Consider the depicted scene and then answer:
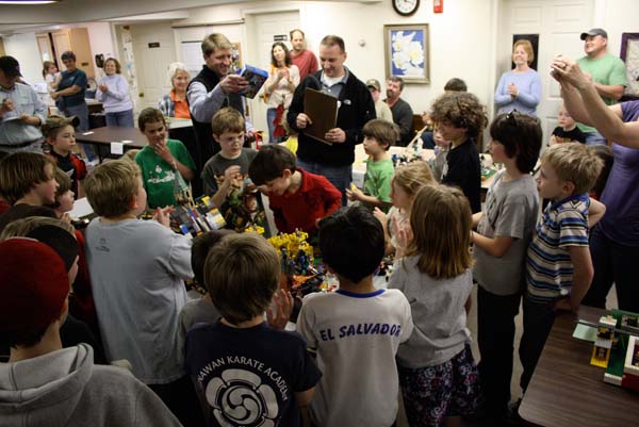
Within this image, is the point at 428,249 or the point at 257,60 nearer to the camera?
the point at 428,249

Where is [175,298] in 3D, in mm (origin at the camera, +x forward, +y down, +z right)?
(1889, 331, -560)

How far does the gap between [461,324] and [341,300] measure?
1.87 feet

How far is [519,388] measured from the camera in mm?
2533

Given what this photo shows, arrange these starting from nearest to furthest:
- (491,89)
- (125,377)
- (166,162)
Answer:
1. (125,377)
2. (166,162)
3. (491,89)

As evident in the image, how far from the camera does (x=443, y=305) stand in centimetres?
171

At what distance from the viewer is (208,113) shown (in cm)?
307

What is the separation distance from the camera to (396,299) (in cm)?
153

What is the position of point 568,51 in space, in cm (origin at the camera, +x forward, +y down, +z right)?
(572, -191, 293)

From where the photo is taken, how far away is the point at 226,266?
4.41 feet

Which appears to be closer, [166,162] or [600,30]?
[166,162]

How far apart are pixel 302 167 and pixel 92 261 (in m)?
1.77

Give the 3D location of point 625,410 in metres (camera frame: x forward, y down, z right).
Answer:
(1.40, 0.57, 0.88)

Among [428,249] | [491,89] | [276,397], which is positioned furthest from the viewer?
[491,89]

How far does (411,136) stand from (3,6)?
4.37 meters

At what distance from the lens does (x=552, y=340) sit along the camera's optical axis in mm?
1735

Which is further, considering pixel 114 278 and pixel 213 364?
pixel 114 278

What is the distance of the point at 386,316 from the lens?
4.87ft

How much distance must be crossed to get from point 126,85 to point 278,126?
3279 mm

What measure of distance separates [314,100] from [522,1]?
418 centimetres

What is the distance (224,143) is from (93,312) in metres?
1.19

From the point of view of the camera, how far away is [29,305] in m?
0.96

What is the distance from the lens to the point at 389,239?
233 centimetres
